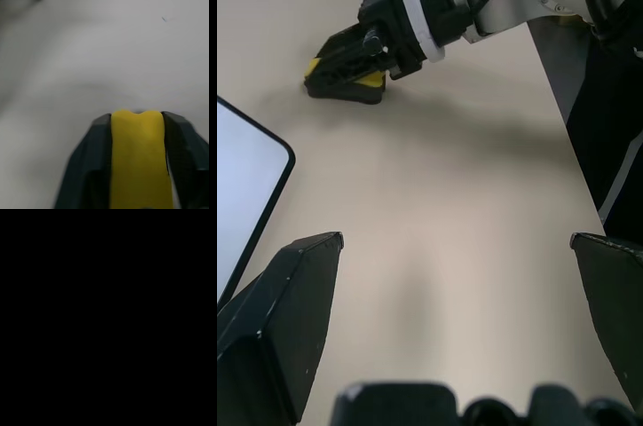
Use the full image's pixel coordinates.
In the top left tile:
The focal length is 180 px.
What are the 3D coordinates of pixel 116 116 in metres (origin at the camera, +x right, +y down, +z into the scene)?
(0.006, 0.006, 0.095)

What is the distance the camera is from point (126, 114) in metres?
0.095

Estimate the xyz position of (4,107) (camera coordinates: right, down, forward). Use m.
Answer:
(-0.059, 0.002, 0.112)

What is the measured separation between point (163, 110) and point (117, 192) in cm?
5.4

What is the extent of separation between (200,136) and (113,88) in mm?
60

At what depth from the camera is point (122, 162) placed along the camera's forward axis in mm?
83

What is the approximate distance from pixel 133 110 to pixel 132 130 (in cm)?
2.0

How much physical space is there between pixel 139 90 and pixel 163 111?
0.076ft

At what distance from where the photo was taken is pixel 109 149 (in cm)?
7.9

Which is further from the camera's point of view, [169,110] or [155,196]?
[169,110]

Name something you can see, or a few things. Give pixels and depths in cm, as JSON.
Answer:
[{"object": "eraser", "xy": [138, 159], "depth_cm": 8.3}]

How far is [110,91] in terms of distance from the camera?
0.114 meters

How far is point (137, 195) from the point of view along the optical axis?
78 mm

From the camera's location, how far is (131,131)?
89mm

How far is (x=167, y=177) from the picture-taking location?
3.12 inches

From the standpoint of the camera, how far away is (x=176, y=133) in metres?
0.075
